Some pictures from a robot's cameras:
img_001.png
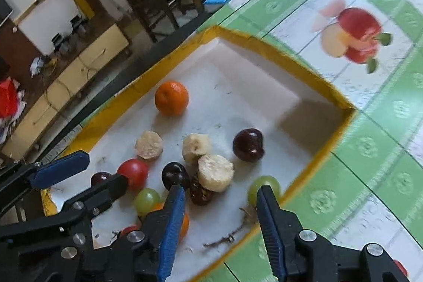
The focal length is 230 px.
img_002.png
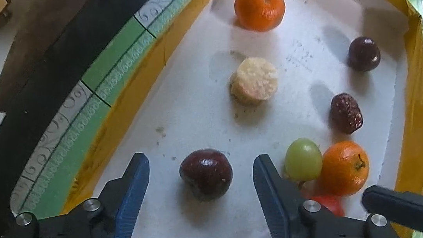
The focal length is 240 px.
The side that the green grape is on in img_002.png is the right.
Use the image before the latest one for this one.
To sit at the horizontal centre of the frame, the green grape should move right.
